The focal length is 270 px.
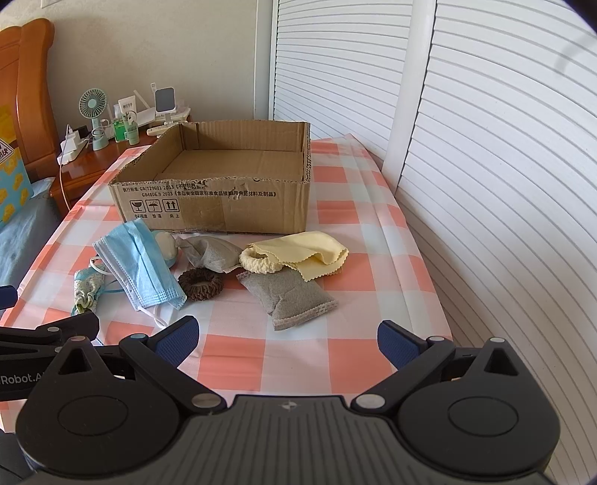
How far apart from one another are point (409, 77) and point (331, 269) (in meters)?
0.351

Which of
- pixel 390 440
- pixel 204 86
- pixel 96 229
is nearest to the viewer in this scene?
pixel 390 440

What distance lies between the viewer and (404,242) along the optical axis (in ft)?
1.112

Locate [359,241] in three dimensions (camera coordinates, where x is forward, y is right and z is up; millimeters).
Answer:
(337, 88, 17)

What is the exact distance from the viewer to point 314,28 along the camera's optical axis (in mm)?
595

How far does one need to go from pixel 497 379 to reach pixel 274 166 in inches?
17.61

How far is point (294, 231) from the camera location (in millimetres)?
336

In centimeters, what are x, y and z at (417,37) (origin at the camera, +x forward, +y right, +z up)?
(30.2, 20.5, 34.6)

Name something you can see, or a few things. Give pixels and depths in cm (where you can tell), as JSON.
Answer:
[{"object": "pale yellow cleaning cloth", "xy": [310, 250], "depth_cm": 29.2}, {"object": "dark brown knitted hair tie", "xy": [200, 284]}, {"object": "open brown cardboard box", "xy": [224, 209], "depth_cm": 31.5}, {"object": "cream ribbed hair tie", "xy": [258, 261]}, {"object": "pink-and-white checked tablecloth", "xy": [231, 354], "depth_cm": 23.2}]

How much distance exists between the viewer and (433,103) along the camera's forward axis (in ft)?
1.116

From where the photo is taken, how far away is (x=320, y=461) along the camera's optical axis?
0.039 metres

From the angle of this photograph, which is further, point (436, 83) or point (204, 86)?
point (204, 86)

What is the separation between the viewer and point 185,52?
786 mm

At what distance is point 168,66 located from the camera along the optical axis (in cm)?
79.9

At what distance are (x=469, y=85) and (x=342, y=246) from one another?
0.295 meters

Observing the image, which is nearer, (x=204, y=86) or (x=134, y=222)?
(x=134, y=222)

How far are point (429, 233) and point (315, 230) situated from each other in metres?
0.226

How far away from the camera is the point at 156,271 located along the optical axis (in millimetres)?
243
